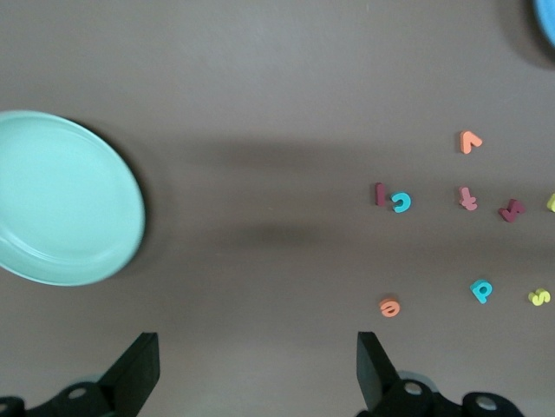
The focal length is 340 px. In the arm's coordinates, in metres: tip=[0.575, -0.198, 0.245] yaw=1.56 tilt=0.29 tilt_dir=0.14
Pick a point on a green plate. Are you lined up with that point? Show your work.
Green plate: pixel (72, 206)
Spot straight below the gripper: (261, 188)
Error right in the image ≈ -0.218 m
Error up in the image ≈ -0.010 m
Image right, in the arm's axes = (cos(yaw), sin(yaw)) = (cos(1.56), sin(1.56)) = (0.011, 1.000)
Image up, in the arm's axes = (-sin(yaw), cos(yaw)) = (-1.000, 0.011)
Move = error right × image right + error up × image up = -0.218 × (0.011, 1.000) + (-0.010) × (-1.000, 0.011) = (0.008, -0.218) m
Target = tip + move = (0.575, -0.198) + (0.008, -0.218) = (0.583, -0.416) m
Length of the move = √(0.008² + (-0.218)²) = 0.218 m
Lined up (within 0.02 m)? 0.218 ≥ 0.02, so no
